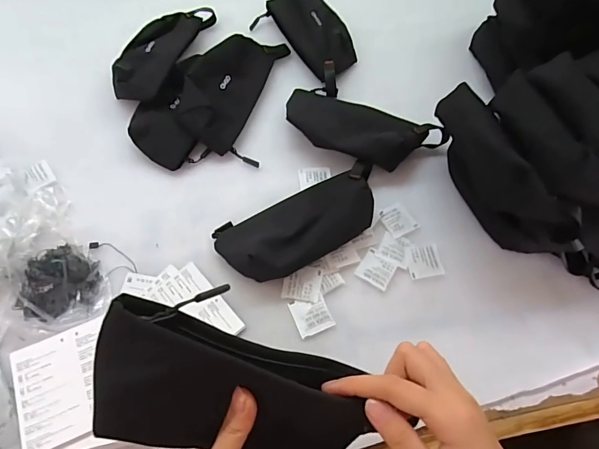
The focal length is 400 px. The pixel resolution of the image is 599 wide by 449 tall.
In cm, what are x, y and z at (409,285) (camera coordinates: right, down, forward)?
(12.7, 7.1, 45.9)

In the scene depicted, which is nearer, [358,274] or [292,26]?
[358,274]

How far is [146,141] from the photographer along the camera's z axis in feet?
1.702

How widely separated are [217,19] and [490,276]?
1.883ft

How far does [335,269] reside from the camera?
46.1 centimetres

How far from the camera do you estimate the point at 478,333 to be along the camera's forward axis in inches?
17.34

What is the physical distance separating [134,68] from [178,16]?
13.2 cm

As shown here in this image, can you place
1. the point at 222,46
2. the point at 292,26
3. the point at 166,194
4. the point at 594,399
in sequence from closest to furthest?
the point at 594,399, the point at 166,194, the point at 222,46, the point at 292,26

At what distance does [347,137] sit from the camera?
1.701ft

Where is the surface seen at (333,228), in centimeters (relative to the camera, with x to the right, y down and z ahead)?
(3.9, 0.4, 45.5)

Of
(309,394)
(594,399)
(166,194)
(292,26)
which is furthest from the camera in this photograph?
(292,26)

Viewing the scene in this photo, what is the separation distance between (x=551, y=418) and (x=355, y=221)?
0.920 ft

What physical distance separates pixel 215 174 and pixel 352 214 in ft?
0.630

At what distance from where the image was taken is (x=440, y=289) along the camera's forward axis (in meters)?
0.460

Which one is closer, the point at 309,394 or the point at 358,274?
the point at 309,394

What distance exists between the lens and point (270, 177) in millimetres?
527

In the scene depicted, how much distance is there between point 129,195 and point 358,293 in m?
0.314

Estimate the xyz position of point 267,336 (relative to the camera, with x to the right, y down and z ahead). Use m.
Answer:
(-0.034, 0.121, 0.429)

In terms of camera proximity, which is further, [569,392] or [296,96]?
[296,96]

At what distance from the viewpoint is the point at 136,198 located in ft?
1.682

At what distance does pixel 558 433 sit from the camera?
1.908 feet

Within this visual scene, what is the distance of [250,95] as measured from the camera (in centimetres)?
57.2

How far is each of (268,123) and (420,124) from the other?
0.207m
